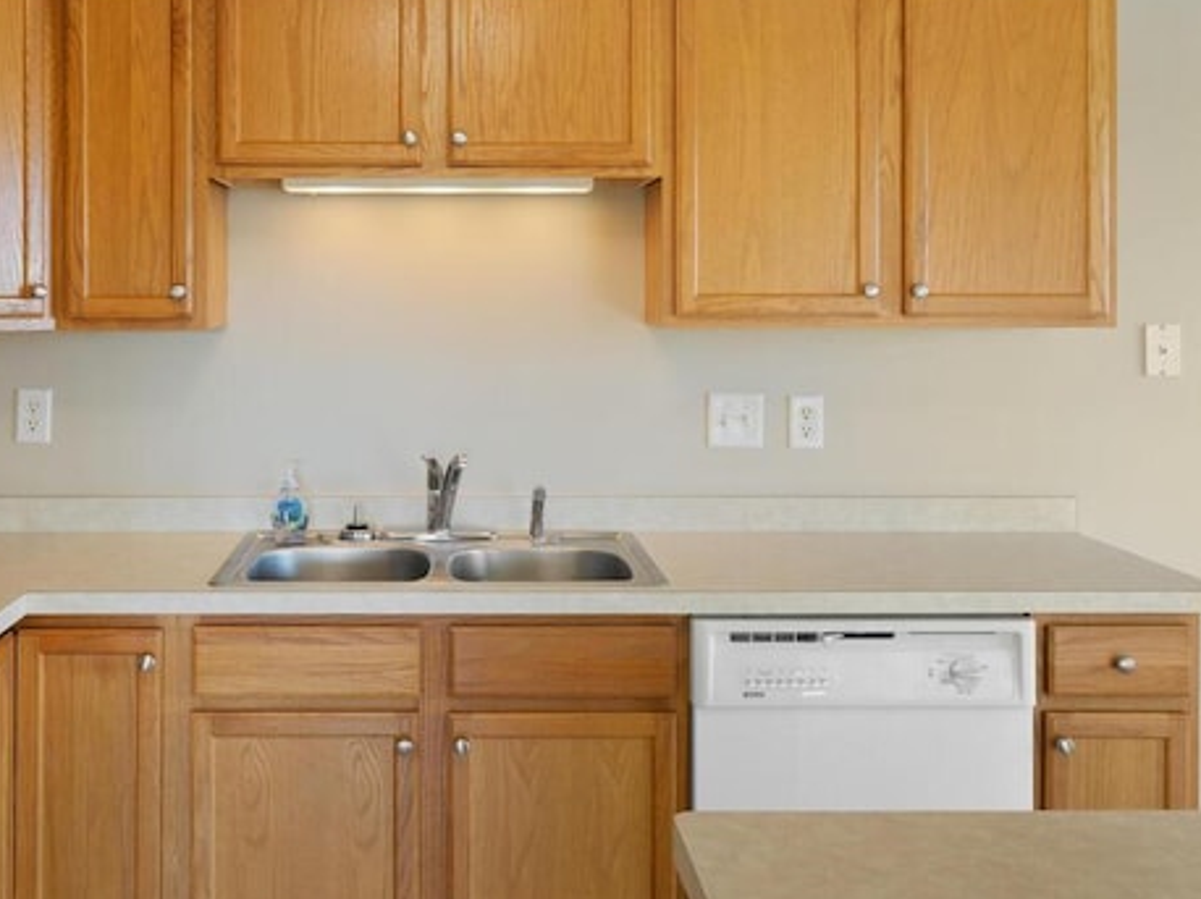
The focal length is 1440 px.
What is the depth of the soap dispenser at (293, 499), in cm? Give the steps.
Endpoints: (291, 466), (291, 540)
Actual span ~ 15.8 cm
Apparent span = 540 - 466 = 74 px
Depth = focal length * actual span / apparent span = 1440 * 15.8 / 74 = 307.5 cm
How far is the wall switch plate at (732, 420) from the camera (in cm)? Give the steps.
Endpoints: (706, 420), (764, 420)
Actual span ~ 12.9 cm
Apparent span = 764 - 706 = 58 px
Depth = focal length * actual span / apparent span = 1440 * 12.9 / 58 = 320.3 cm
